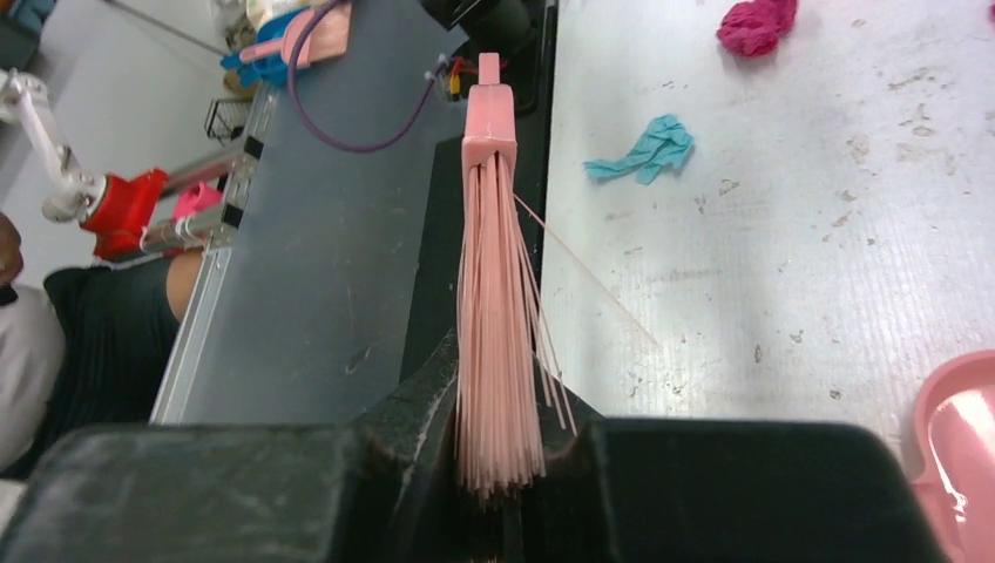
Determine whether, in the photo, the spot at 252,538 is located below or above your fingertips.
below
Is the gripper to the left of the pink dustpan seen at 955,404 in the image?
yes
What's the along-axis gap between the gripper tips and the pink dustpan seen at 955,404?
32 millimetres
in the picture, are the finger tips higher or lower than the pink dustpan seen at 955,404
higher
